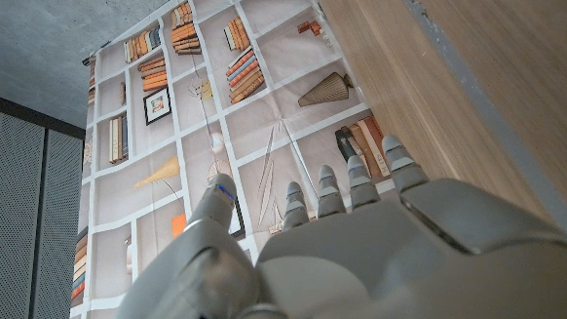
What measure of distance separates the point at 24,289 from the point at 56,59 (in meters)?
0.957

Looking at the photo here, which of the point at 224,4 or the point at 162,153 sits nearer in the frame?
the point at 162,153

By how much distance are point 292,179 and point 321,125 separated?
133 millimetres

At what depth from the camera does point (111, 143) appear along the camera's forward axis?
676 millimetres

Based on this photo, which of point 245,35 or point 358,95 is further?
point 245,35

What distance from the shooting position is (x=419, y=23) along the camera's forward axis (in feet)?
0.807

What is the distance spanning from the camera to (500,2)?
158mm

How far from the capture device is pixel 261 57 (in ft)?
2.020

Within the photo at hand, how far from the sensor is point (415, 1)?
0.241 meters

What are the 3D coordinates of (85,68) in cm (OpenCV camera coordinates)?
(-101.2, -42.4, 109.4)

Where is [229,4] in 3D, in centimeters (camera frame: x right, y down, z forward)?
(-18.2, -47.6, 72.5)

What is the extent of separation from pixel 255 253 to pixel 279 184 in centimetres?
14.0

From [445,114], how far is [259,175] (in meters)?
0.358

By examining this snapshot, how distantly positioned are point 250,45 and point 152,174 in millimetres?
438

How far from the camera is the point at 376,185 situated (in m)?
0.441

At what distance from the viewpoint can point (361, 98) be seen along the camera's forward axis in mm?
508

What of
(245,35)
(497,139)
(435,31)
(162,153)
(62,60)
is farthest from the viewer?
(62,60)

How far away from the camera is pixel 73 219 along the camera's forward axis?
3.933ft

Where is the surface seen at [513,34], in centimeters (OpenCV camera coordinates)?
(16.4, -8.2, 15.7)

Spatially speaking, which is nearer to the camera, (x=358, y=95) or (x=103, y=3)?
(x=358, y=95)

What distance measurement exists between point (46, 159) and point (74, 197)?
0.765 feet

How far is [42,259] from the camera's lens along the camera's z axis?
101.4 centimetres

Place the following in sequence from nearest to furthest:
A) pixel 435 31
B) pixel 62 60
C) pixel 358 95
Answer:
pixel 435 31, pixel 358 95, pixel 62 60
